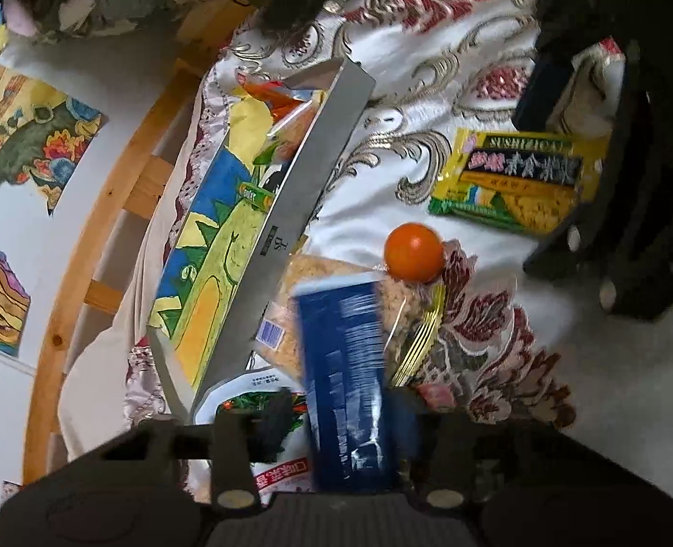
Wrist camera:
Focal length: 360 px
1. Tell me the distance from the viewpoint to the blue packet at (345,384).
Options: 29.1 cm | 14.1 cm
14.1 cm
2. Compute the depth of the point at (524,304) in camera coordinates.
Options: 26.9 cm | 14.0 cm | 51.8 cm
14.0 cm
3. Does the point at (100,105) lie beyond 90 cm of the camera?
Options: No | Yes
No
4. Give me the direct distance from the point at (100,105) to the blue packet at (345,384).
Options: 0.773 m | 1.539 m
0.773 m
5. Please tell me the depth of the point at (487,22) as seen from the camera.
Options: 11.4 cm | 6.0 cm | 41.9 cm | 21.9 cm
21.9 cm
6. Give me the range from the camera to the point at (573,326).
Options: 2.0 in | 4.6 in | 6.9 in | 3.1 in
4.6 in
